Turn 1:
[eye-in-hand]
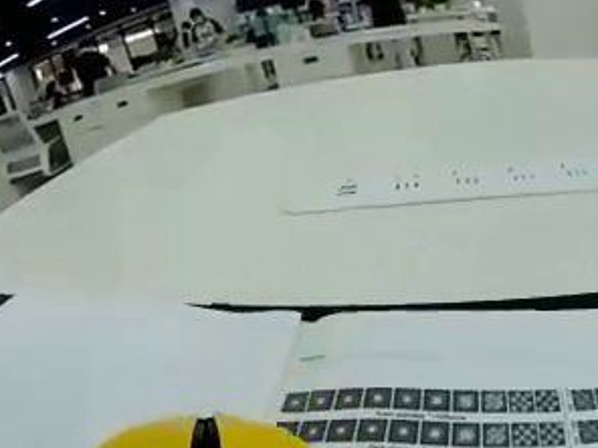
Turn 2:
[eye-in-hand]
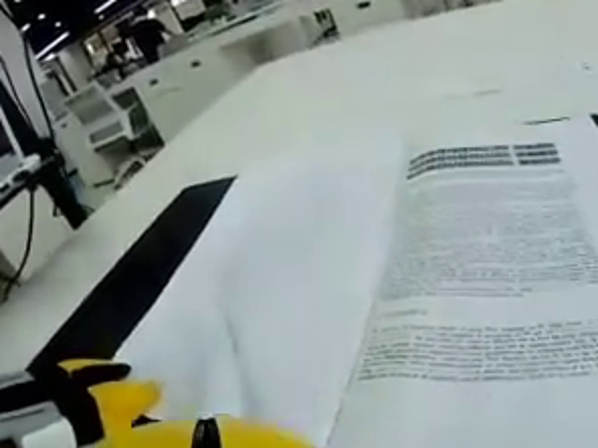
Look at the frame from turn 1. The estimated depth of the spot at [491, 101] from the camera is 45 centimetres.
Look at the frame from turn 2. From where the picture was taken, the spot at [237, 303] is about 29 centimetres away.
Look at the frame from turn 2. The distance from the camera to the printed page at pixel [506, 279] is 21 centimetres.
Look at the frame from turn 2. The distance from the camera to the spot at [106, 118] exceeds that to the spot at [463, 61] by 246 centimetres.
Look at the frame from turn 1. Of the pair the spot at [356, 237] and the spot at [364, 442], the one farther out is the spot at [356, 237].
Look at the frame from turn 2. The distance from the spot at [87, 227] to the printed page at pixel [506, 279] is 56 centimetres.
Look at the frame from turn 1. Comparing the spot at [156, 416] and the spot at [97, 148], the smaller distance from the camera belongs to the spot at [156, 416].
